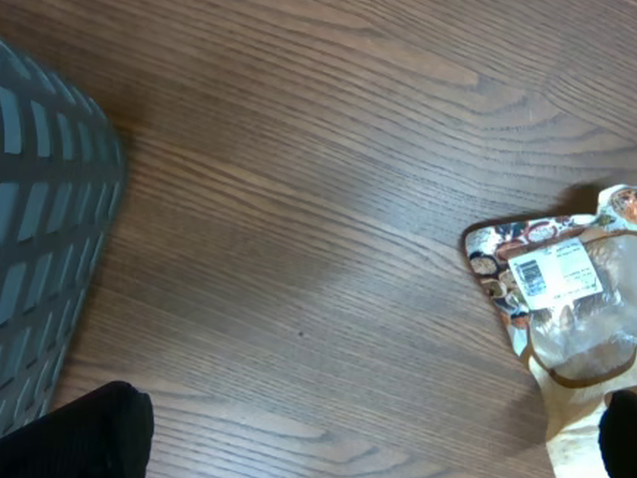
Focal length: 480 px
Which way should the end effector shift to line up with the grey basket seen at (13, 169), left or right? left
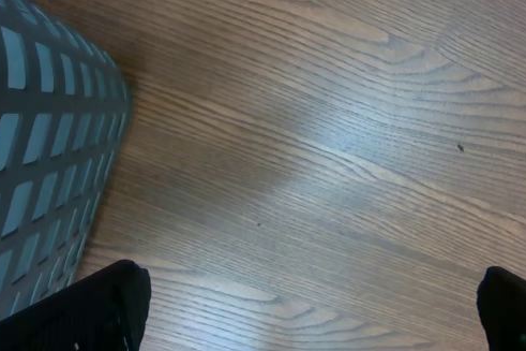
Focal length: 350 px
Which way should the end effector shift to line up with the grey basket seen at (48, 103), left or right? left
